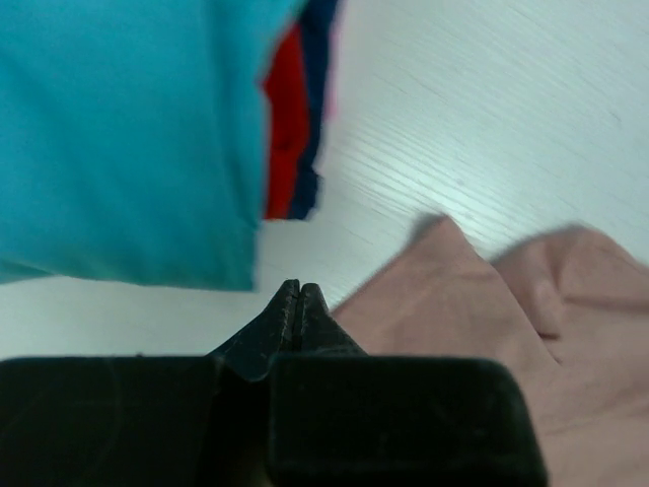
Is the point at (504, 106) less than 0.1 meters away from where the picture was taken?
No.
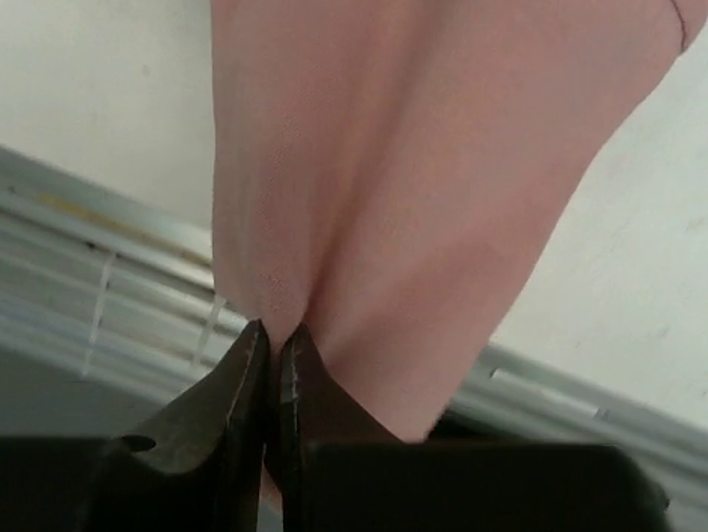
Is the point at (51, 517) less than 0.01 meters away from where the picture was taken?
No.
